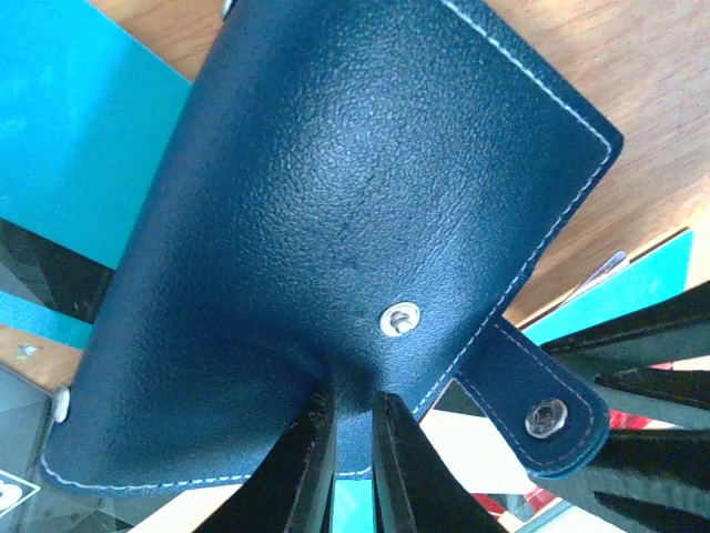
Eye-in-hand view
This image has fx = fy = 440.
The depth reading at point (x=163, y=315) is 69 mm.
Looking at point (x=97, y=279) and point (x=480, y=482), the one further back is point (x=480, y=482).
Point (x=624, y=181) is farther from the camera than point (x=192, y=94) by 57 mm.
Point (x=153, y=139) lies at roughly 71 mm from the camera.
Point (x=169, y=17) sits 65 mm from the camera.
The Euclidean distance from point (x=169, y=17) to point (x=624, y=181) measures 118 mm.
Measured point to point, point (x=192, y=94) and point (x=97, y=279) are 38 mm apart.
